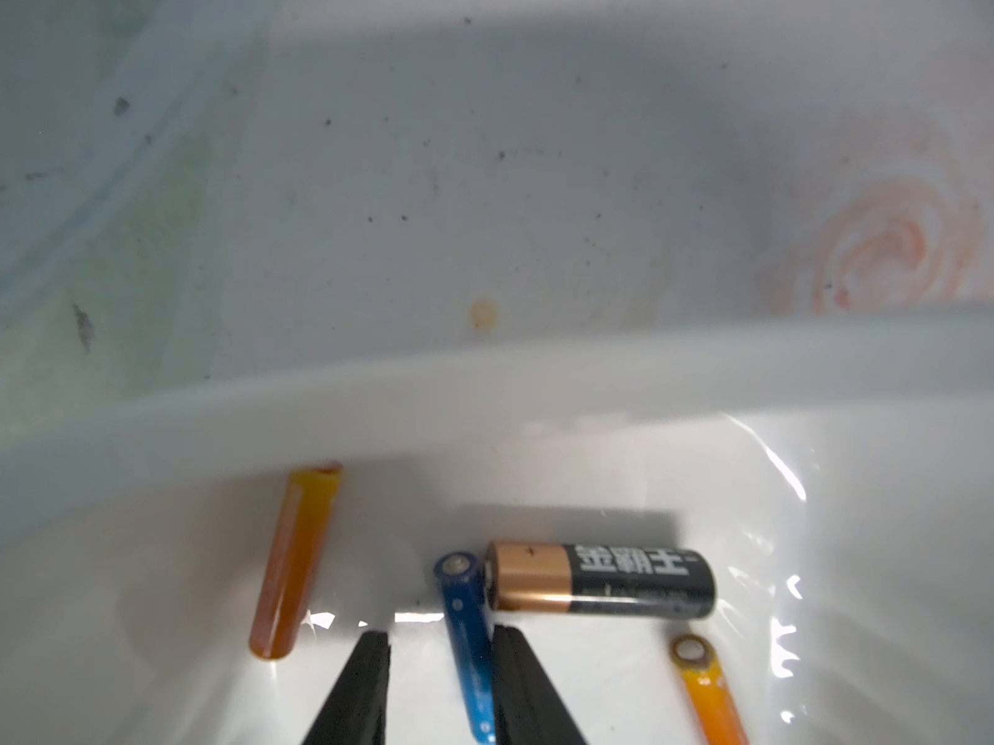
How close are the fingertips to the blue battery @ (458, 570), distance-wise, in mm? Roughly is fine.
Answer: 15mm
